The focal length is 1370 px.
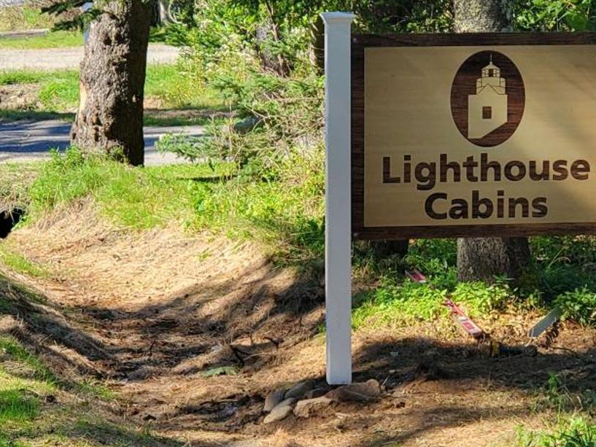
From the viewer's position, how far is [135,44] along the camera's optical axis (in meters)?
16.0

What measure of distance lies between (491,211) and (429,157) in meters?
0.51

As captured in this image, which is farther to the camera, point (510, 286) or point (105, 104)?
point (105, 104)

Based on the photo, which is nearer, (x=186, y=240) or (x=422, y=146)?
(x=422, y=146)

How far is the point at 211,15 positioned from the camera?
12831 millimetres

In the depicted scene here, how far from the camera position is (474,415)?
26.1ft

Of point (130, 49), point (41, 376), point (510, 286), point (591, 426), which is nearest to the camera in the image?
point (591, 426)

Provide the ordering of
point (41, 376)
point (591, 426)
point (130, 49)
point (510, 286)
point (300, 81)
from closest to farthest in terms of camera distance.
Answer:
point (591, 426)
point (41, 376)
point (510, 286)
point (300, 81)
point (130, 49)

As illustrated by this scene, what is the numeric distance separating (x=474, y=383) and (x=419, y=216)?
1.14m

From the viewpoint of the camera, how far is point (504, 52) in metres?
8.26

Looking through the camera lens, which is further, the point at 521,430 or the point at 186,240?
the point at 186,240

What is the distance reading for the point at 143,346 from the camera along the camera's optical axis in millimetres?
11024

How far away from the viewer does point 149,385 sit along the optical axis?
32.1 feet

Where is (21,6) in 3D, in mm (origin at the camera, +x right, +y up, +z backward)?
(-8921, 7013, -45075)

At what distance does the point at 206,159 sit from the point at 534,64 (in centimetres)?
836

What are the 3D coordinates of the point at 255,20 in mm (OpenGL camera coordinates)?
(-365, 1769, -12001)

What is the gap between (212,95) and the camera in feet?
55.0

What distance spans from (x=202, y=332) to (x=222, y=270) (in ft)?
4.16

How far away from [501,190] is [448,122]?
0.54 m

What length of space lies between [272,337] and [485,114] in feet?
10.3

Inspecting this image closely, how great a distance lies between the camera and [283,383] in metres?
9.32

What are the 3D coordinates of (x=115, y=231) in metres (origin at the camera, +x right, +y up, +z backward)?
(-1.91, -0.09, -14.57)

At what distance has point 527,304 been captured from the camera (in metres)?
9.96
